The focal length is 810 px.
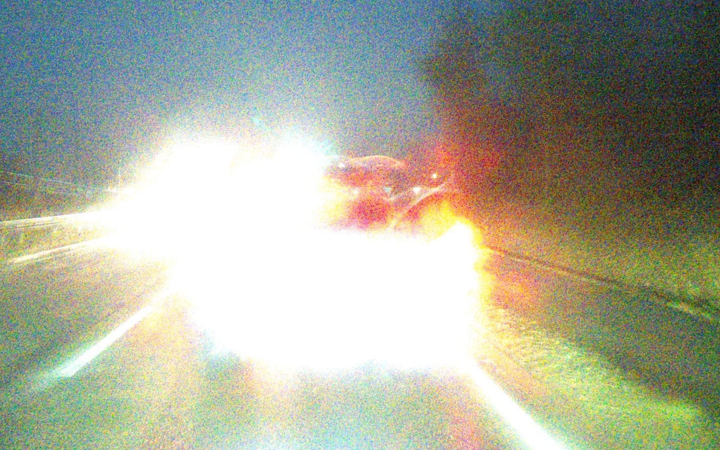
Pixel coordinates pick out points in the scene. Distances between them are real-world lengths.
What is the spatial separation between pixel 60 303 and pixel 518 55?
2076 centimetres

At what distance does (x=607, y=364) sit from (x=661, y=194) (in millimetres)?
14146

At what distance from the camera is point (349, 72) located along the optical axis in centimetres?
584

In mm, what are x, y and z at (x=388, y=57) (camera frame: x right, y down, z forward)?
(200, -1131, 5754)

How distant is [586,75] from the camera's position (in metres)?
27.5

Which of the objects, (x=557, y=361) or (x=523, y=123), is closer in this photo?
(x=557, y=361)

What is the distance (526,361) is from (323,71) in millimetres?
3166

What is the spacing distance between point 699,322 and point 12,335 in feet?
25.5

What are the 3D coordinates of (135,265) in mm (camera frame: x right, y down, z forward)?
(-4519, 781, 16208)

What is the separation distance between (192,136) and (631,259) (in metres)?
13.7

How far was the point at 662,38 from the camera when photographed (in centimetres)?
1952

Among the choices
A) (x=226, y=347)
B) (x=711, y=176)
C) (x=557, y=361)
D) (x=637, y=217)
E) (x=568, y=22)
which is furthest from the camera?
(x=568, y=22)

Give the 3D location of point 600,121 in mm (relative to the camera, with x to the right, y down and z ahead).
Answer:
(7122, -2921, 24422)

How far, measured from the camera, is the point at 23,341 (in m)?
8.11

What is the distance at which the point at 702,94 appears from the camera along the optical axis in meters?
18.1

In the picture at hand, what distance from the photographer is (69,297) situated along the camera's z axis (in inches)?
453

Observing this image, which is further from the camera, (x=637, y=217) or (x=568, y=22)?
(x=568, y=22)

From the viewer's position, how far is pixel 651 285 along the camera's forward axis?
1494 cm

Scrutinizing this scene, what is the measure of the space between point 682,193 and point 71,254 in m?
14.0

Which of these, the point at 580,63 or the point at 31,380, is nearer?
the point at 31,380

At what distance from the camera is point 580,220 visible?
77.2 ft

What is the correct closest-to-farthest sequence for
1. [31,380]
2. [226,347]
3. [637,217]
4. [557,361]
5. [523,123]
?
[226,347]
[31,380]
[557,361]
[637,217]
[523,123]

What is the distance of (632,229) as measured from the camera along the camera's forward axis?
1980cm
